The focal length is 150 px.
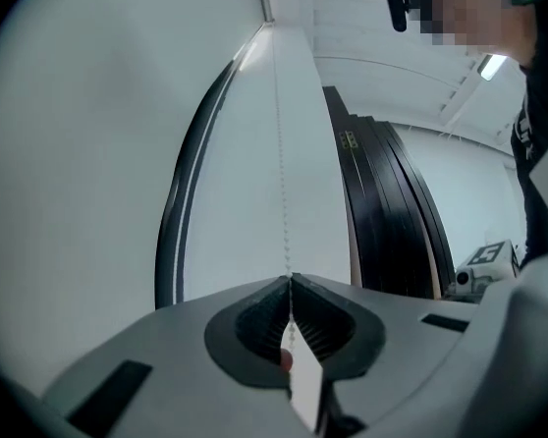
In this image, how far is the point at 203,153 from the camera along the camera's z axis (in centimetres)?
25.5

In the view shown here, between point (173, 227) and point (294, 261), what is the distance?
0.608 feet

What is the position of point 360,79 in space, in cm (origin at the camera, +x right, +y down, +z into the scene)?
(81.3, -132.5, 91.2)

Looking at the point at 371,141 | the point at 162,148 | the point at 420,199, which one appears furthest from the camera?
the point at 371,141

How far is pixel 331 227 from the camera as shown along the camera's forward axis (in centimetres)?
19.2

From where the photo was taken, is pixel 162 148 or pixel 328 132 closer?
pixel 162 148

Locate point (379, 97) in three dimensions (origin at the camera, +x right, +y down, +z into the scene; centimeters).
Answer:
(108.3, -124.6, 101.9)

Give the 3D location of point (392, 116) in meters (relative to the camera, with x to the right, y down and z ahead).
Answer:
(1.341, -1.155, 1.152)

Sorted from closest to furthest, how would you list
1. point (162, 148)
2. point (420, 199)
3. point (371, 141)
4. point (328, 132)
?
1. point (162, 148)
2. point (328, 132)
3. point (420, 199)
4. point (371, 141)

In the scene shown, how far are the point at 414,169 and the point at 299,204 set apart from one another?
0.448 m

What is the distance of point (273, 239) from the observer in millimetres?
204

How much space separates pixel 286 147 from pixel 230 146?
0.107 m

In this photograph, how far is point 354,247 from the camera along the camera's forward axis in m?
0.241

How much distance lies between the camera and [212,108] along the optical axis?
0.874ft

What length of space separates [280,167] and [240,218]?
0.101 metres

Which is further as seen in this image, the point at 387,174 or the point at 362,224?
the point at 387,174

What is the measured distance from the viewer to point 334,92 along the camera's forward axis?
0.329m

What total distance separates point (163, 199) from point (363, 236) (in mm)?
339

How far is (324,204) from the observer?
7.88 inches

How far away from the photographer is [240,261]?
0.670ft

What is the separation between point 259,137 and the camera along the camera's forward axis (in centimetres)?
24.7

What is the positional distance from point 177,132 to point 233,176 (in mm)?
131

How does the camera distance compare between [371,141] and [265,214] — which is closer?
[265,214]
